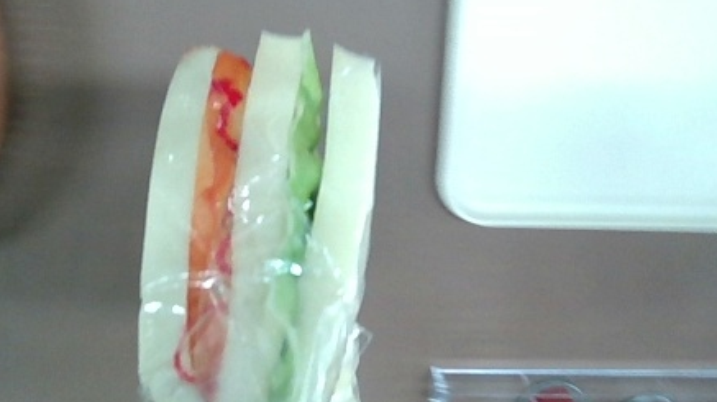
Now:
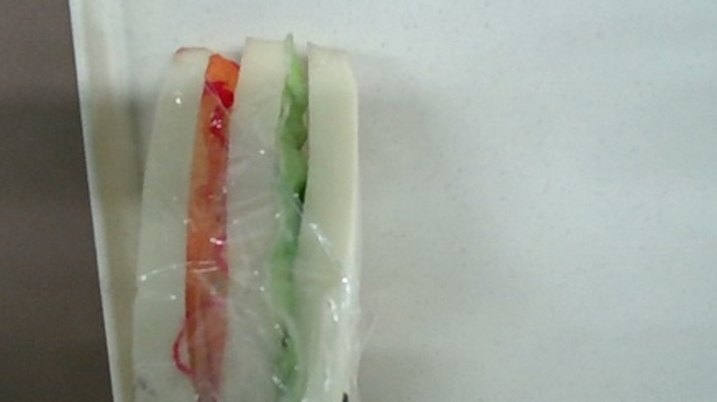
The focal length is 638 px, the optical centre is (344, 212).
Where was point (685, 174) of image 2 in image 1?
out of view
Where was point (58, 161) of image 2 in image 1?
out of view
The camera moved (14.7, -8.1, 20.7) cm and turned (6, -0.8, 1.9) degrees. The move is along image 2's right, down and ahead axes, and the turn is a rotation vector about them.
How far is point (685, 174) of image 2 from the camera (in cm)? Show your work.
Same point in image 1: out of view, so can't triangulate
Depth by eye ≈ 19.1 cm
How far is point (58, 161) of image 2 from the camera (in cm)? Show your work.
Same point in image 1: out of view, so can't triangulate
Depth by eye ≈ 19.2 cm
